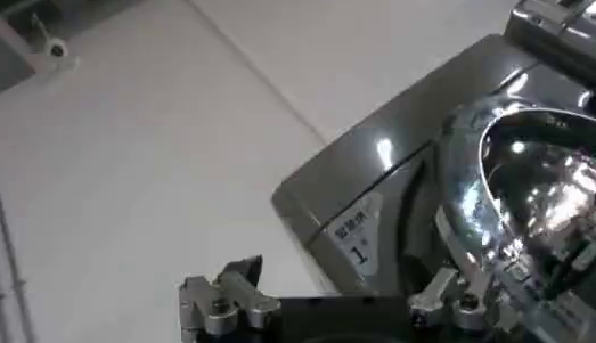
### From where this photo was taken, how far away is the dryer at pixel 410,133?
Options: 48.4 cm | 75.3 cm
75.3 cm

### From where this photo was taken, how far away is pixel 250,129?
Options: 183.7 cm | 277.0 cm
183.7 cm

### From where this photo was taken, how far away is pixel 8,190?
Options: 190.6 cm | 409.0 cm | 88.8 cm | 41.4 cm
190.6 cm

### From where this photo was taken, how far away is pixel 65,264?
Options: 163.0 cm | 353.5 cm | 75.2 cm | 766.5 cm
163.0 cm

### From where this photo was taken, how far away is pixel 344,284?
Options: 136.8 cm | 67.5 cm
67.5 cm

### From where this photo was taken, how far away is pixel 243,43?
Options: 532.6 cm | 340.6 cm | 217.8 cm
217.8 cm

